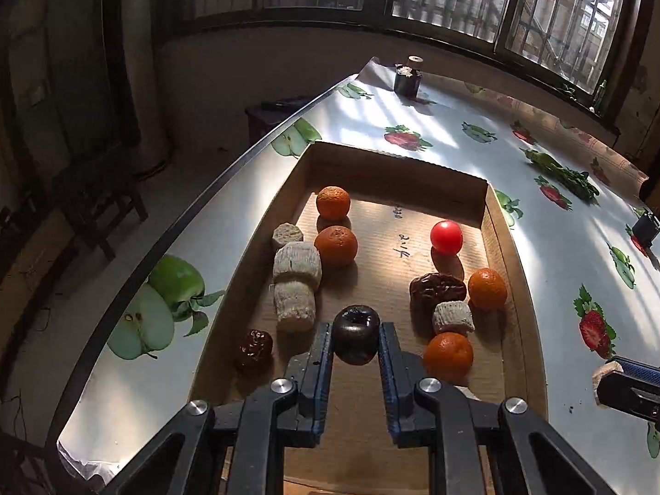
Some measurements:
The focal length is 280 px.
Q1. Printing this photo line by line beginning at the top, would the dark round fruit at 355,329 start printing later than the red tomato at 447,238?
A1. yes

Q2. If the frame stays fixed, which way must the picture move to put the red tomato at 447,238 in the centre, left or right?
A2. left

Q3. To tow the red tomato at 447,238 further from the centre of the photo, which side of it should the rope be tied to, left or right?
A3. right

